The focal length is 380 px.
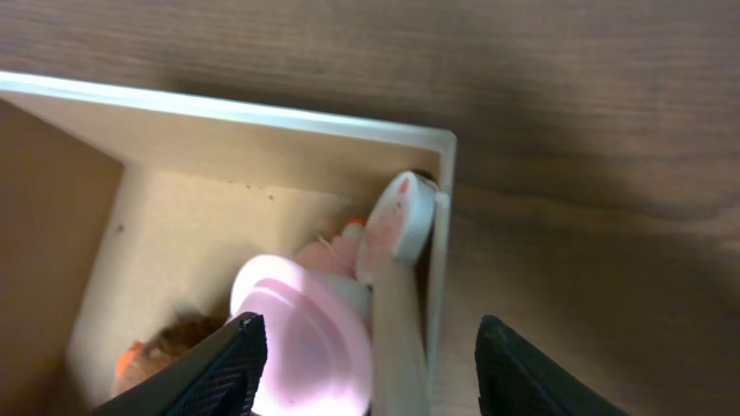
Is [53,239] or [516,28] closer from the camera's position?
[53,239]

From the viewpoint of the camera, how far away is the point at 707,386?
19.5cm

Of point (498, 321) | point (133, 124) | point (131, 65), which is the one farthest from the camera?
point (131, 65)

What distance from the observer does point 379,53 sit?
24.5cm

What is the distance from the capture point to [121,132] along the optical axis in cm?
16.3

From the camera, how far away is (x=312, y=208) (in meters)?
0.219

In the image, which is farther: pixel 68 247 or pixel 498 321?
pixel 68 247

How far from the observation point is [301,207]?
0.718ft

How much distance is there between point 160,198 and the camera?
0.221 meters

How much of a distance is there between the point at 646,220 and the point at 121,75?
33.8 centimetres

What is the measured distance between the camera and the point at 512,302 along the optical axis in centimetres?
20.7

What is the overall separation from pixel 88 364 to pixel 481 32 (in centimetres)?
30.7

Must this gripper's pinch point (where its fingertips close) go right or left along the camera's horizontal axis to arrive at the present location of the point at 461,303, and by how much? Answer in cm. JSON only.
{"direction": "right", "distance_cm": 5.3}

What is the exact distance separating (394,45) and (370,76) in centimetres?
2.8

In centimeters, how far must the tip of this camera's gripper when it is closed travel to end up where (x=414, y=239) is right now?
4.0

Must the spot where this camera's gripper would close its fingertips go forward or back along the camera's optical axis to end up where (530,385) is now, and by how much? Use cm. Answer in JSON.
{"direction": "back", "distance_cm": 3.0}

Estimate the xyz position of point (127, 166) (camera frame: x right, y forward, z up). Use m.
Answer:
(-0.143, 0.223, 0.024)

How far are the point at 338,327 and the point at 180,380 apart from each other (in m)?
0.057

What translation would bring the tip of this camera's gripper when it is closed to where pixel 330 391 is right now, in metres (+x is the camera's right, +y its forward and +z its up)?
(-0.011, 0.020, -0.022)

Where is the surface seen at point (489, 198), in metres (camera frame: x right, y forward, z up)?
(0.073, 0.221, 0.005)

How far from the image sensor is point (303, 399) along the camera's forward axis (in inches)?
4.52

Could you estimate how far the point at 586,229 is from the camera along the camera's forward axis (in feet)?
0.708

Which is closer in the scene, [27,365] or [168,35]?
[27,365]

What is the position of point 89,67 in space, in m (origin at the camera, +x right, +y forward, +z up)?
(-0.183, 0.246, 0.092)

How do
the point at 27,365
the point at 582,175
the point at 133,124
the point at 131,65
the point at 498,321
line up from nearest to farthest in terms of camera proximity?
1. the point at 498,321
2. the point at 133,124
3. the point at 27,365
4. the point at 582,175
5. the point at 131,65

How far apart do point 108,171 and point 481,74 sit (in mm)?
230

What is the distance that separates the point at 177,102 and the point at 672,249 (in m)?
0.262
